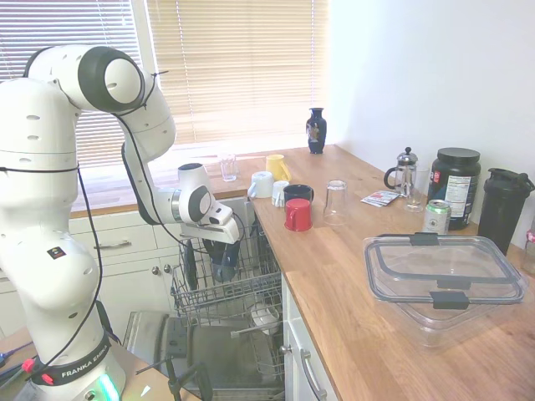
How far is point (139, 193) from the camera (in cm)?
85.0
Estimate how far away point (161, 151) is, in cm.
74.0
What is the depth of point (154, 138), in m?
0.699
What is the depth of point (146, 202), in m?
0.863
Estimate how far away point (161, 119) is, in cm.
71.0
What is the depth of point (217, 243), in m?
1.043
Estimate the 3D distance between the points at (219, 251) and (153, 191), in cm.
31.0
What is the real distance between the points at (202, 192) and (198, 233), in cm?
20.4
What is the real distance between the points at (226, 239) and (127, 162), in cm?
36.7
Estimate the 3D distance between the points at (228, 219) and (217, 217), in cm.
3.5
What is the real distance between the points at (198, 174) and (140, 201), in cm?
16.9
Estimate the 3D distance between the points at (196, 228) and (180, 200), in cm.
20.7
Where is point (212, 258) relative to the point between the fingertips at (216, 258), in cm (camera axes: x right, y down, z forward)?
-1.2, -0.2, -0.9
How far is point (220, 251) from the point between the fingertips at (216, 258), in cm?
3.4
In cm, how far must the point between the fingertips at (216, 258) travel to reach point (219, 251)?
4.1
